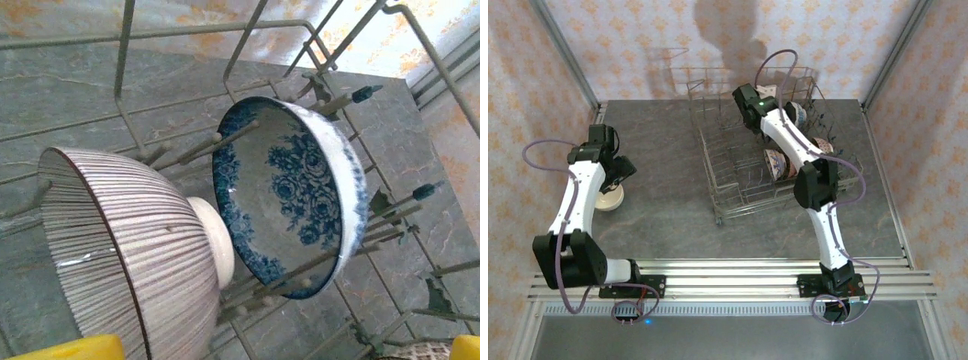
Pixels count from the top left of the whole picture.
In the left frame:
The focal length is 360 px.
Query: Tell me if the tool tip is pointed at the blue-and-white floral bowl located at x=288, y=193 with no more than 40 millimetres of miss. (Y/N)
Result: Y
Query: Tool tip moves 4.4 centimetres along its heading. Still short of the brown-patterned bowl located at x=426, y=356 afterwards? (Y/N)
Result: Y
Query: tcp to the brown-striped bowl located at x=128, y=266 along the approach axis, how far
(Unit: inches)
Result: Roughly 0.8 inches.
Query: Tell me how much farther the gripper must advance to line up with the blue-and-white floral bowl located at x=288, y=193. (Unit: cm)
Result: Close to 15.6 centimetres.
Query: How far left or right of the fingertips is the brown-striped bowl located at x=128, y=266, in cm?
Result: It's 4.8 centimetres to the left.
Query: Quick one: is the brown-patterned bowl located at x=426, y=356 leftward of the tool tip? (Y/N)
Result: N
